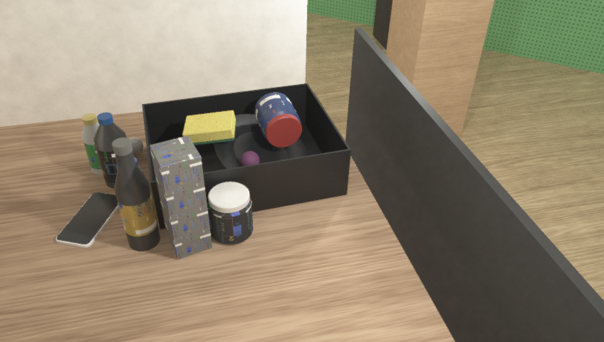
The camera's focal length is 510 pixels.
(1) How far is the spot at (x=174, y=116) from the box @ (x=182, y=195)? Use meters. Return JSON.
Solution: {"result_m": 0.389}
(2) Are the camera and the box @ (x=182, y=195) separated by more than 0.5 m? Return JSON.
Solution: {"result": true}
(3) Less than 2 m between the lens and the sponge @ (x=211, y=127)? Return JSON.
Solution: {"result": true}
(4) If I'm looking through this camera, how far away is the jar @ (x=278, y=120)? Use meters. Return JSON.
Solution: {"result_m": 1.107}
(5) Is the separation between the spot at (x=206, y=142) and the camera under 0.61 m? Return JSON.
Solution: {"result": false}
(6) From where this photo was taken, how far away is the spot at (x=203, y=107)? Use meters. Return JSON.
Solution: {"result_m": 1.228}
